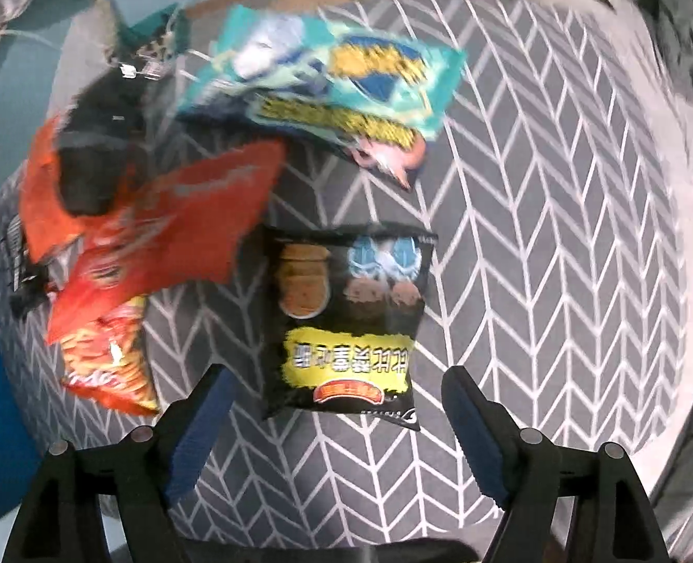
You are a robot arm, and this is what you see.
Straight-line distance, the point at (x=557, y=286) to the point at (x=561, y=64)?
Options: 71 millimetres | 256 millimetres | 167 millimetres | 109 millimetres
167 millimetres

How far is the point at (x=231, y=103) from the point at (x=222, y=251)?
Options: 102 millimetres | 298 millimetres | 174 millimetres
102 millimetres

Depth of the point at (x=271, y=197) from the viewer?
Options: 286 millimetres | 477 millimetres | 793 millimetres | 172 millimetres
172 millimetres

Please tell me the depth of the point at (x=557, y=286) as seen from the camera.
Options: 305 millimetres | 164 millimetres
164 millimetres

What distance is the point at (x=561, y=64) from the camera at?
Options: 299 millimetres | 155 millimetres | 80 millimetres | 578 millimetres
155 millimetres

